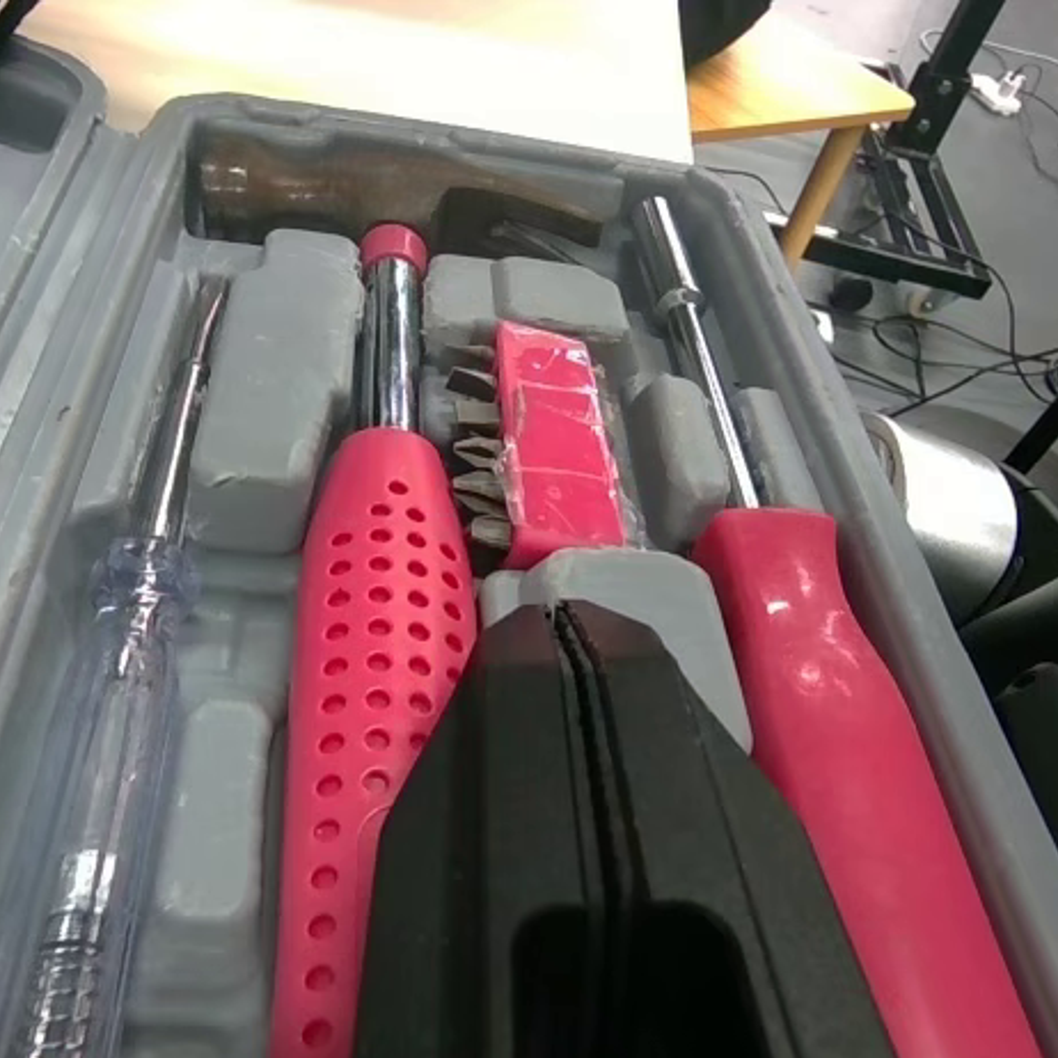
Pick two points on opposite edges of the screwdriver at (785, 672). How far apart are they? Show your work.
True size ≈ 1.7 cm
Endpoints: (741, 690), (867, 640)
Size in pixels = √((867 − 741)² + (690 − 640)²) = 136 px
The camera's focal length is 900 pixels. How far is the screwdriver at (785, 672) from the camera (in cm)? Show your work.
Depth = focal length × true size ÷ size in pixels = 900 × 1.7 ÷ 136 = 11.2 cm
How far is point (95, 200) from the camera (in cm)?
15.0
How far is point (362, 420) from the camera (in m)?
0.135
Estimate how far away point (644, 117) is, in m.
0.254
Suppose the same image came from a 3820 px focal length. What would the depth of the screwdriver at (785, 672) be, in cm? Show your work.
Depth = focal length × true size ÷ size in pixels = 3820 × 1.7 ÷ 136 = 47.8 cm
